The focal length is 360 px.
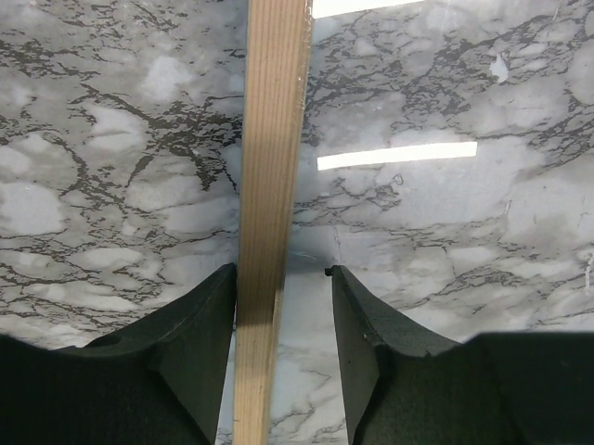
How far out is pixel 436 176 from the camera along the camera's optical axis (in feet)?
0.47

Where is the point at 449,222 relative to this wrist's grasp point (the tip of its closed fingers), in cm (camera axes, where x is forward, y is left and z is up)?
(0.4, -7.0, 2.0)

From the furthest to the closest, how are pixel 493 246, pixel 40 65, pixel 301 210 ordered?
pixel 493 246, pixel 301 210, pixel 40 65

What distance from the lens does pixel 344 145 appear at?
13.1 centimetres

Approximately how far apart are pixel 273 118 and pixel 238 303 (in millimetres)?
71

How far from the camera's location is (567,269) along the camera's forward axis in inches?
6.89

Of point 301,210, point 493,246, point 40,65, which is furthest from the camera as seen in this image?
point 493,246

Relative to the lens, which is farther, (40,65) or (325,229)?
(325,229)

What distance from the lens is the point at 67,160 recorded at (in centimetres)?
12.2

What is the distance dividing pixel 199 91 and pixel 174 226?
0.05 meters

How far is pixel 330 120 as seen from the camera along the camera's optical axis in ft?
0.41

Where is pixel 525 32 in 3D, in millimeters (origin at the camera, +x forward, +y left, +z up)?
(119, -75, 64)

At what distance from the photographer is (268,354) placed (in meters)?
0.15

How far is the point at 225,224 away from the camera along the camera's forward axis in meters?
0.14

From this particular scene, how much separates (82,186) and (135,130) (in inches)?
1.15

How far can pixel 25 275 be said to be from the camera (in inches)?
5.55

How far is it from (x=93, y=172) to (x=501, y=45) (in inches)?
5.72

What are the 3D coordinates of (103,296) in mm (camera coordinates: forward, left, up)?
(150, 82, -29)

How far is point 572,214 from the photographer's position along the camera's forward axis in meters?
0.16

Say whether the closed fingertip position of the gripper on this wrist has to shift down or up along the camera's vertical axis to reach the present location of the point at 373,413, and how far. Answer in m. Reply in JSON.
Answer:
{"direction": "down", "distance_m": 0.016}

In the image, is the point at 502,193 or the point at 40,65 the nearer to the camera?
the point at 40,65

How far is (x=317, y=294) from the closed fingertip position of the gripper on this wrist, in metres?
0.02

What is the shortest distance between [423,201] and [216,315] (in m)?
0.09

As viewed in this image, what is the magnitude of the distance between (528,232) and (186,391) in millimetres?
154

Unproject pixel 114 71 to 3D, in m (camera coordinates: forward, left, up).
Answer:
(0.111, 0.057, 0.048)

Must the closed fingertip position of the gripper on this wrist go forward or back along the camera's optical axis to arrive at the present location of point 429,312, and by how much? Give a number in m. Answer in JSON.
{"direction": "forward", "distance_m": 0.028}
